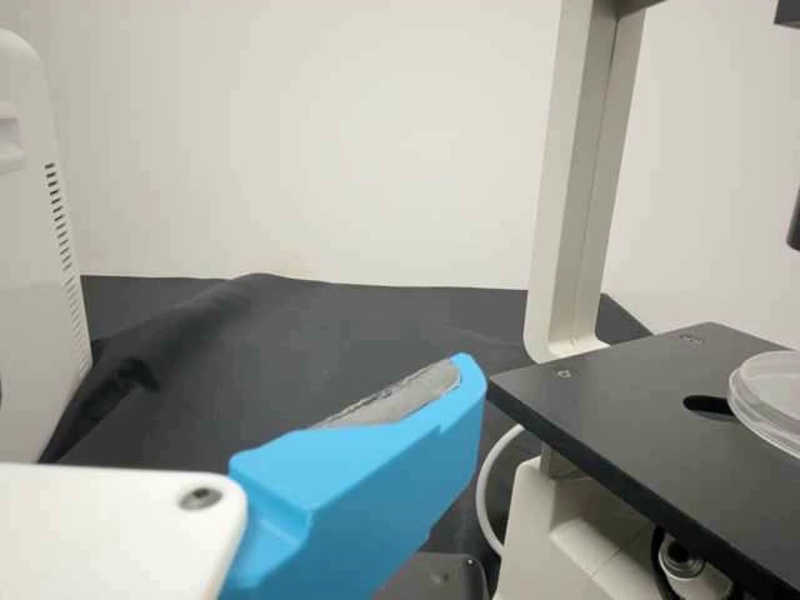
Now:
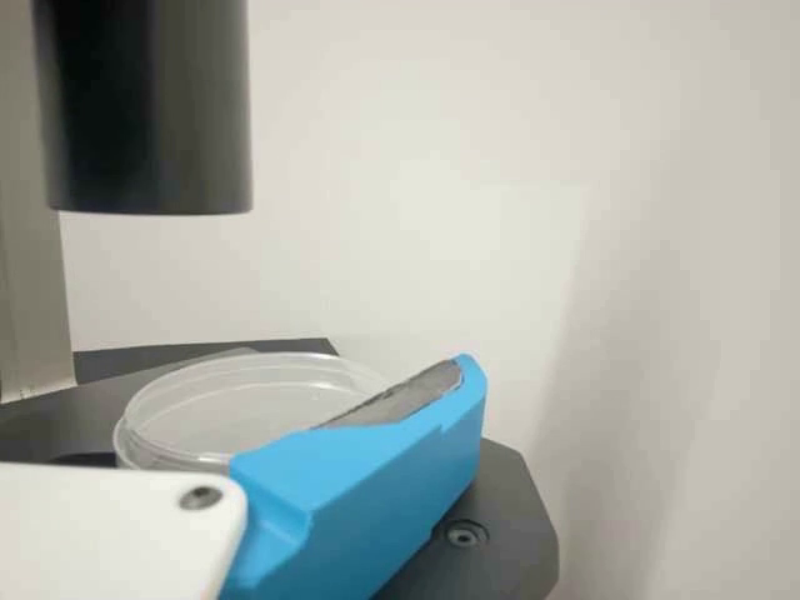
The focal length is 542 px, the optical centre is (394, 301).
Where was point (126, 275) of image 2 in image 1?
[440, 265]
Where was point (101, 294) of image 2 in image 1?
[418, 278]
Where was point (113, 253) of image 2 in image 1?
[434, 246]
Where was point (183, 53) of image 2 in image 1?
out of view
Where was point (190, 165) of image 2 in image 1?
out of view
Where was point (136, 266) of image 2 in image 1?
[450, 259]
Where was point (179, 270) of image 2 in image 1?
[484, 266]
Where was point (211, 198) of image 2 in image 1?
out of view
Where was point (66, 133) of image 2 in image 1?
out of view
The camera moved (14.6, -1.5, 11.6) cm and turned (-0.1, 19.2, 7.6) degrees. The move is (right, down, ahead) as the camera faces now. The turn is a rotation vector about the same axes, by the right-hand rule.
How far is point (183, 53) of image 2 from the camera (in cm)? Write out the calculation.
Same point in image 1: out of view, so can't triangulate
Depth: about 11.3 cm
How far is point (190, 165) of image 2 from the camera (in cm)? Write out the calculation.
Same point in image 1: out of view, so can't triangulate
Depth: about 11.9 cm
